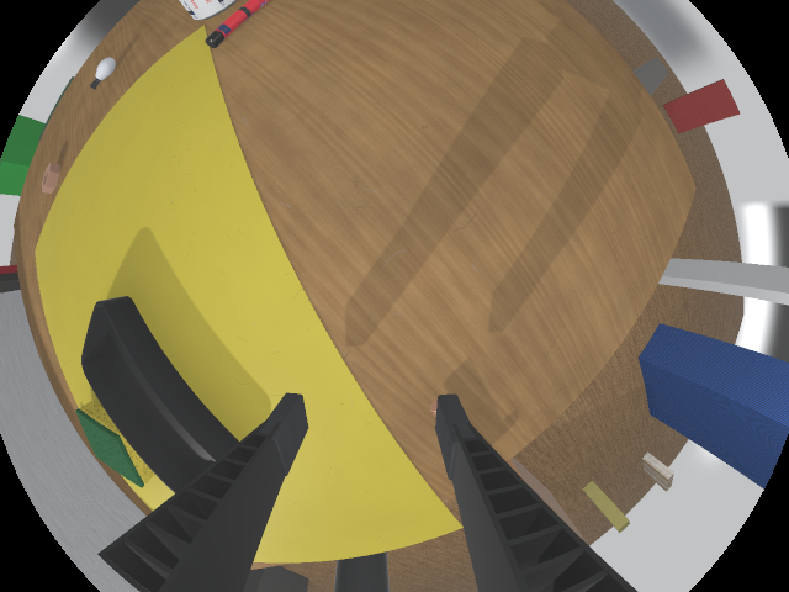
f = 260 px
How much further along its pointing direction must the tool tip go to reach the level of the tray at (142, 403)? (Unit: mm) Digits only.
12

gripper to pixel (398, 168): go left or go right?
right

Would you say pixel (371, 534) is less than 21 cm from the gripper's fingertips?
Yes

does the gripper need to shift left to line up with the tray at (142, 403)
Yes

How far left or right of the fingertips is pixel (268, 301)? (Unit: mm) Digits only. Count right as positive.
-54

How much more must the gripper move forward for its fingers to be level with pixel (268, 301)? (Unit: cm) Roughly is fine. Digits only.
2

